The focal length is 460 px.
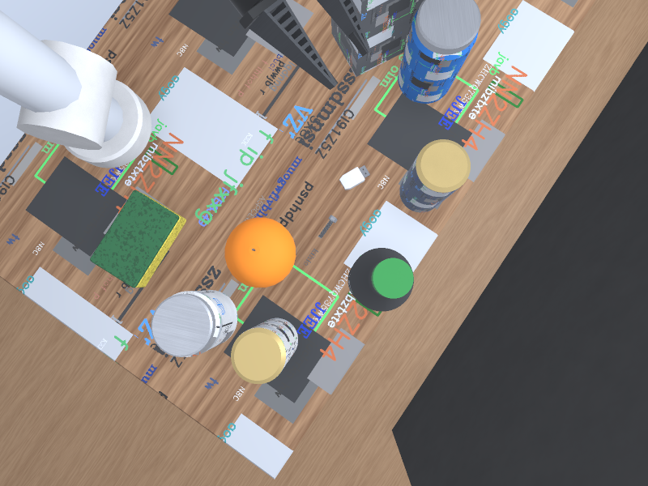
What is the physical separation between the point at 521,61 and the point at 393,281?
413 millimetres

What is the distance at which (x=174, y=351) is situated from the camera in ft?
1.512

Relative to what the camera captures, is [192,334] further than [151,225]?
No

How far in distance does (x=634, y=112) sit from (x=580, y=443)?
2.817 ft

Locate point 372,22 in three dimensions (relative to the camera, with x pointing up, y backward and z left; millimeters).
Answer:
(231, -480, -51)

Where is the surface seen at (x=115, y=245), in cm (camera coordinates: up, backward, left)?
(-0.3, -55.1, 25.1)

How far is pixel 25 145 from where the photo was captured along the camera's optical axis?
1.970ft

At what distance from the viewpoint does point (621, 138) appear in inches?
40.58

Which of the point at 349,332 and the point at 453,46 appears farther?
the point at 349,332

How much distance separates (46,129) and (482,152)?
49.7 cm

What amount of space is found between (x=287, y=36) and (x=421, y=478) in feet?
2.817

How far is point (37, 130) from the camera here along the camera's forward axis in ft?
1.584

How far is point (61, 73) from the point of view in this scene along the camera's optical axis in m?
0.443

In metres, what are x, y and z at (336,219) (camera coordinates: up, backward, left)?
(0.030, -0.570, -0.016)

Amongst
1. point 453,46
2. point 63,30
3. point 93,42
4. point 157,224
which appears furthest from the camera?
point 63,30

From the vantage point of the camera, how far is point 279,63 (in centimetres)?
59.8

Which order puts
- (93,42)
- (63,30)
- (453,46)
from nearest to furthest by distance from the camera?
(453,46), (93,42), (63,30)

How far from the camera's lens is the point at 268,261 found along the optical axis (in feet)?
1.646

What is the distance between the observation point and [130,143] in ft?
1.839

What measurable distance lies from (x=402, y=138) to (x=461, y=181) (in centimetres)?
16.3

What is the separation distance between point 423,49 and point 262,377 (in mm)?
363

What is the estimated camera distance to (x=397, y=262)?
33.9 cm

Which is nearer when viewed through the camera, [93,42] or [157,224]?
[157,224]
